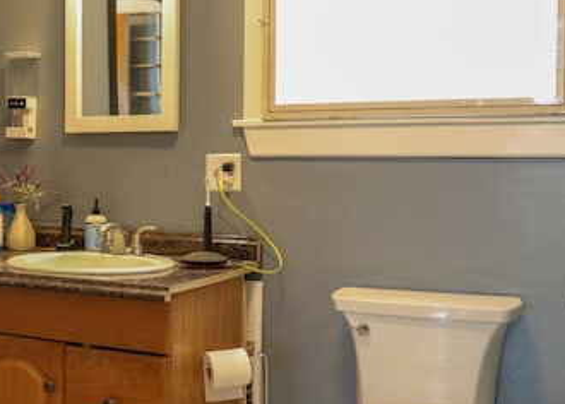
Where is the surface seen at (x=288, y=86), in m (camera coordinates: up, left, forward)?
(0.35, -0.01, 2.34)

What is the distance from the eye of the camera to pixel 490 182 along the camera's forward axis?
6.90ft

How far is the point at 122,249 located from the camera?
7.75 feet

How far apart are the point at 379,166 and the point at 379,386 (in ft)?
1.98

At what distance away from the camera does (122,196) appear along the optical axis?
2479 mm

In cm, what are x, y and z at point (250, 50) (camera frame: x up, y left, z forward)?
(46, 10, 231)

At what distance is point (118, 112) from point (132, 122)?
0.07 meters

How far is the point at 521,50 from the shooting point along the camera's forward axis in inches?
83.6

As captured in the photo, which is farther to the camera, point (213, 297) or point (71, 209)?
point (71, 209)

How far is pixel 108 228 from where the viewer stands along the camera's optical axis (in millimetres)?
2374

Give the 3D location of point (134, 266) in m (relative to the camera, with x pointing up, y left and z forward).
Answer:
(-0.18, 0.41, 2.10)

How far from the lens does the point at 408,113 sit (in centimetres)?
216

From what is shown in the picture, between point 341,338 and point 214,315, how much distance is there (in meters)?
0.40

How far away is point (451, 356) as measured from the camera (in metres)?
1.97

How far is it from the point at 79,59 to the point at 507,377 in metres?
1.63

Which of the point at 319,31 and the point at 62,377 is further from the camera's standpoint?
the point at 319,31

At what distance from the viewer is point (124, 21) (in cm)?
246

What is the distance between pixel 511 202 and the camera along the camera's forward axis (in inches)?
82.2

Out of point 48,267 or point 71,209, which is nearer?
point 48,267

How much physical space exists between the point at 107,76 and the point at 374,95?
874 mm

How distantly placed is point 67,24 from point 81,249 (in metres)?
0.76
